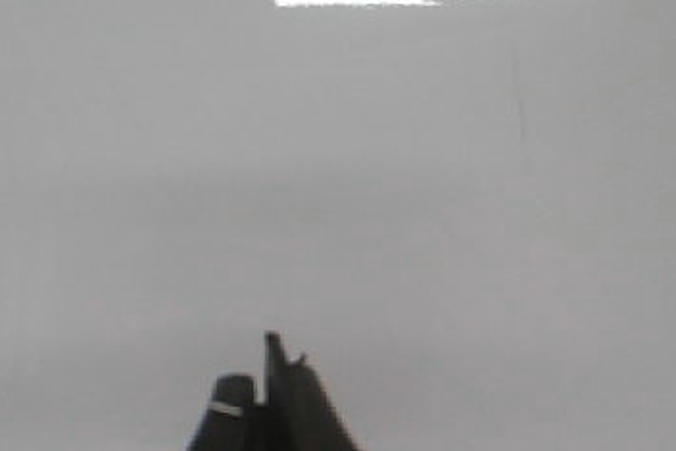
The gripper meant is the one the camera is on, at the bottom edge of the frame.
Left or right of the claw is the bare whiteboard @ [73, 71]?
The bare whiteboard @ [73, 71]? left.
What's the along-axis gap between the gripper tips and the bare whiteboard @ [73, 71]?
Looks like 240 mm.
